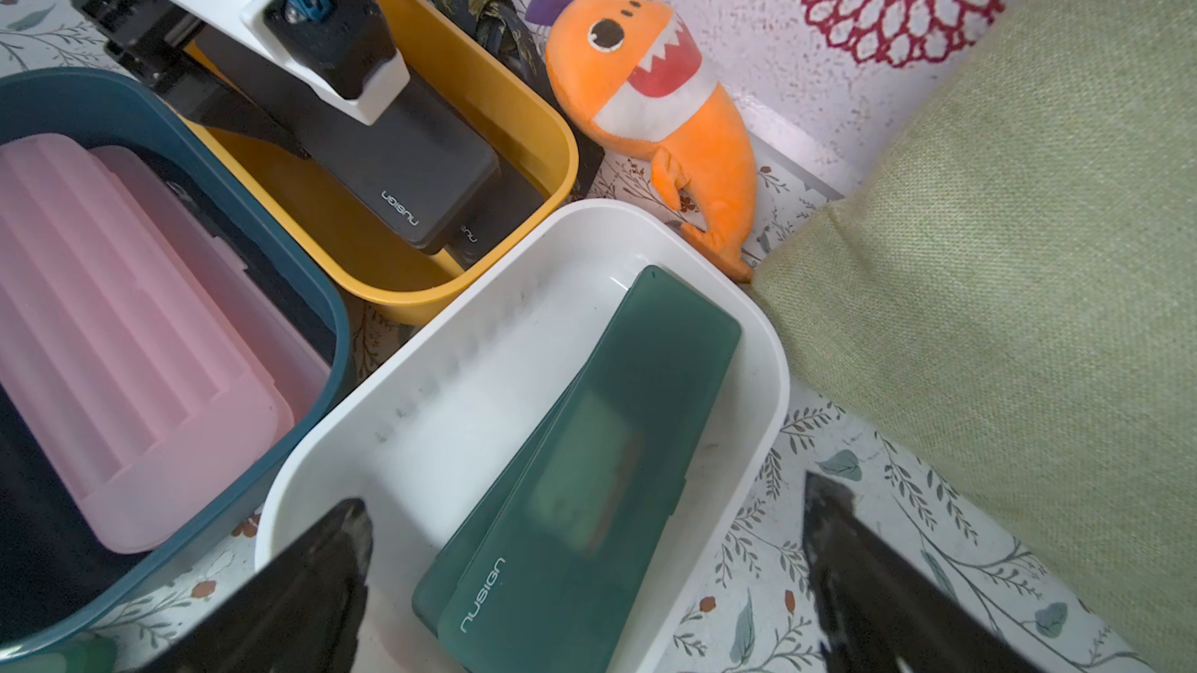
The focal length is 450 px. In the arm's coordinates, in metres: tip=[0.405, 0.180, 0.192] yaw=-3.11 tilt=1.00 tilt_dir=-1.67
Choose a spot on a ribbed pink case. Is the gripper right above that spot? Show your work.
Ribbed pink case: pixel (103, 322)
Going straight down, the gripper lands at: (535, 539)
Gap right in the picture ≈ -0.204 m
Gap up in the picture ≈ 0.078 m
Picture right, in the arm's axes = (cos(yaw), sin(yaw)) = (cos(-3.11), sin(-3.11)) = (-1.000, -0.032)
Picture up, in the arm's axes = (-sin(yaw), cos(yaw)) = (0.032, -1.000)
Move = gap right · picture right + gap up · picture up = -0.204 · (-1.000, -0.032) + 0.078 · (0.032, -1.000) = (0.206, -0.071) m
Target = tip + move = (0.405, 0.180) + (0.206, -0.071) = (0.611, 0.109) m
Distance to move = √(0.206² + (-0.071)²) = 0.218 m
Lined up (within 0.02 m)? 0.218 ≥ 0.02, so no
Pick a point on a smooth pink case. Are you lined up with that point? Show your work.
Smooth pink case: pixel (284, 351)
Going straight down, the gripper lands at: (535, 539)
Gap right in the picture ≈ -0.135 m
Gap up in the picture ≈ 0.078 m
Picture right, in the arm's axes = (cos(yaw), sin(yaw)) = (cos(-3.11), sin(-3.11)) = (-1.000, -0.032)
Picture up, in the arm's axes = (-sin(yaw), cos(yaw)) = (0.032, -1.000)
Move = gap right · picture right + gap up · picture up = -0.135 · (-1.000, -0.032) + 0.078 · (0.032, -1.000) = (0.137, -0.074) m
Target = tip + move = (0.405, 0.180) + (0.137, -0.074) = (0.542, 0.106) m
Distance to move = √(0.137² + (-0.074)²) = 0.156 m
Lined up (within 0.02 m)? 0.156 ≥ 0.02, so no
